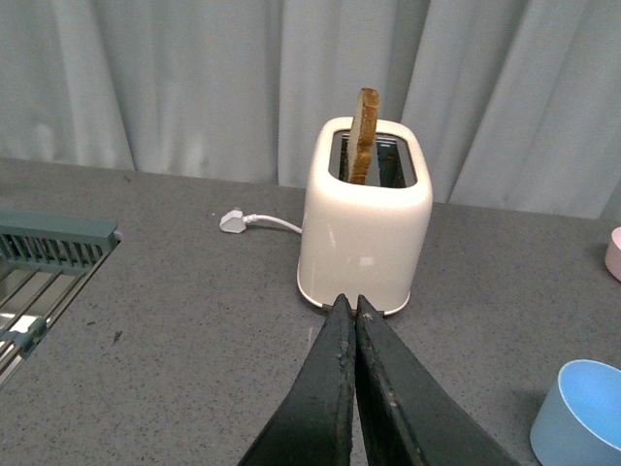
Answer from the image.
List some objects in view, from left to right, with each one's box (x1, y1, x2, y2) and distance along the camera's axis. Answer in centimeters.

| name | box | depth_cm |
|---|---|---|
| green dish rack | [0, 210, 118, 386] | 58.1 |
| white power plug | [219, 208, 302, 234] | 57.4 |
| white toaster | [297, 117, 433, 315] | 38.3 |
| bread slice | [347, 88, 379, 185] | 35.7 |
| blue cup | [530, 359, 621, 466] | 28.4 |
| pink cup | [605, 227, 621, 282] | 54.5 |

